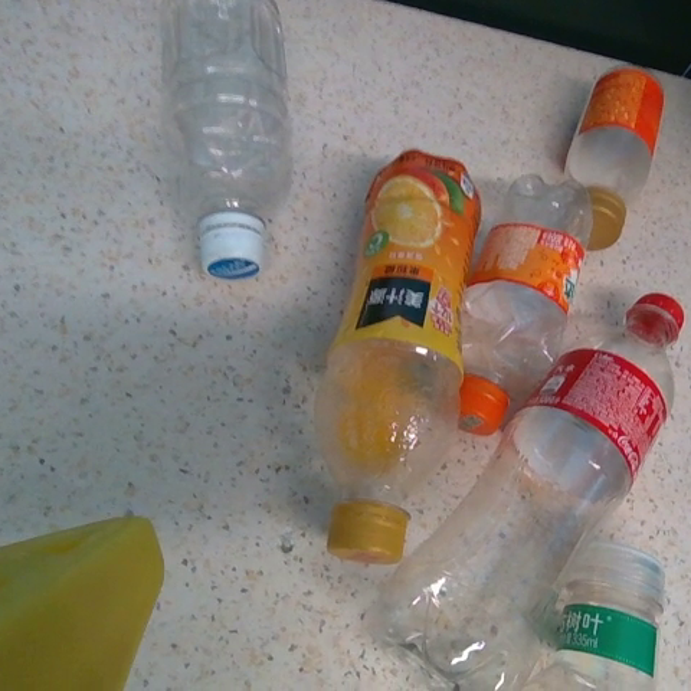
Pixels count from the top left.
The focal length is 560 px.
Q: If this photo were flipped upside down, would the green-capped bottle at x=602, y=612 appear below the red-capped bottle at x=588, y=434?
A: no
Q: Using the usual image convention with the origin at the top-left corner, which has a greater row index: the red-capped bottle at x=588, y=434 or the green-capped bottle at x=602, y=612?
A: the green-capped bottle
